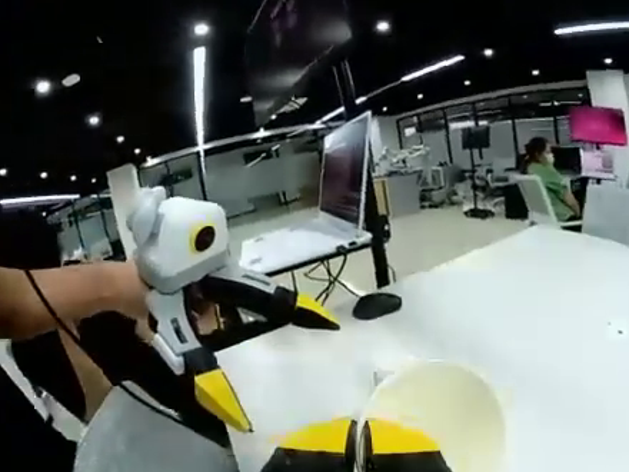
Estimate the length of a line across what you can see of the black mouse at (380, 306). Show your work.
Actual size: about 9.5 cm
Edges: (355, 306), (400, 306)
Size in pixels = 400 - 355 = 45 px
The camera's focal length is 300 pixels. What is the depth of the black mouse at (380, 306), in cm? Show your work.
Depth = focal length * actual size / size in pixels = 300 * 9.5 / 45 = 63.3 cm
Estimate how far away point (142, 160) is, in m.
4.734
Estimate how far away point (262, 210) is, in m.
5.371
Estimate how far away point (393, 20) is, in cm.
241.7
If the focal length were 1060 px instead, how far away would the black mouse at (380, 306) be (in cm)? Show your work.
Depth = focal length * actual size / size in pixels = 1060 * 9.5 / 45 = 223.8 cm
